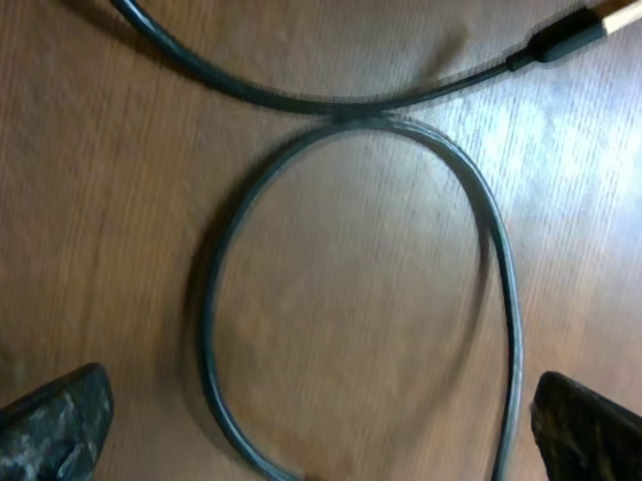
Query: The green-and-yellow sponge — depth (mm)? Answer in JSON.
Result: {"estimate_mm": null}
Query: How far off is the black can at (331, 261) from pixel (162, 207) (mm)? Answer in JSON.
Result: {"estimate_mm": null}
Query: The gold-tipped plug — depth (mm)? Answer in JSON.
Result: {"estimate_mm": 140}
